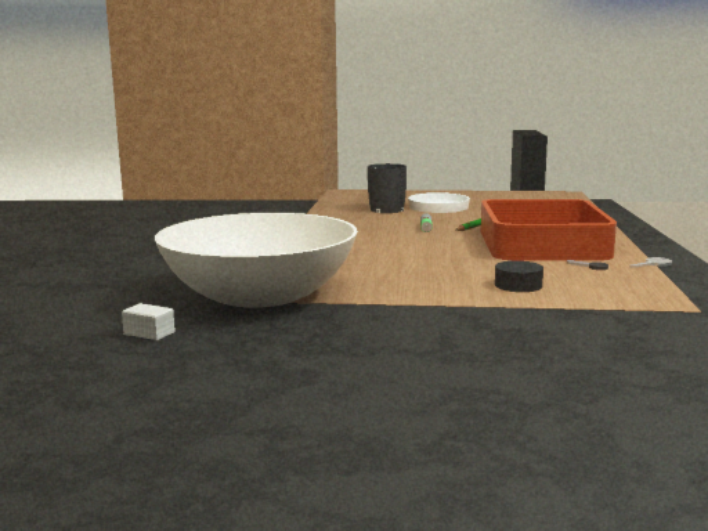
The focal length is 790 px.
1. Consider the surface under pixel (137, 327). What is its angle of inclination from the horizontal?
90°.
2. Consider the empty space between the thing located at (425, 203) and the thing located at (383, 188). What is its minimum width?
9 millimeters.
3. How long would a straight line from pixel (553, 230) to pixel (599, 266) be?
62 millimeters.
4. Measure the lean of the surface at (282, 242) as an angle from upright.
34°.
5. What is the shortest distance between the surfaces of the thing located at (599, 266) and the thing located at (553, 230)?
11 millimeters.
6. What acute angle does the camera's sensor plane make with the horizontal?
75°.
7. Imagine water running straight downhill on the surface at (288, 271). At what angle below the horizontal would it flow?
64°.
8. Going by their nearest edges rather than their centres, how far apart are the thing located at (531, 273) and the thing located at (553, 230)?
74 millimeters.
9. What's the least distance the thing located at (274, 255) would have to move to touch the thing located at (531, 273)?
136 millimeters.
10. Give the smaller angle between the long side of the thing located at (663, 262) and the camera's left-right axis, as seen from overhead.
26°.
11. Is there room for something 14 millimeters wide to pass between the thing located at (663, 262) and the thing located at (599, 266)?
Yes.
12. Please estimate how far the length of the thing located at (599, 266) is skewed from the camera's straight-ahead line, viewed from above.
54°.
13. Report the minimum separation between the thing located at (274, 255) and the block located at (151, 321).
40 millimeters.
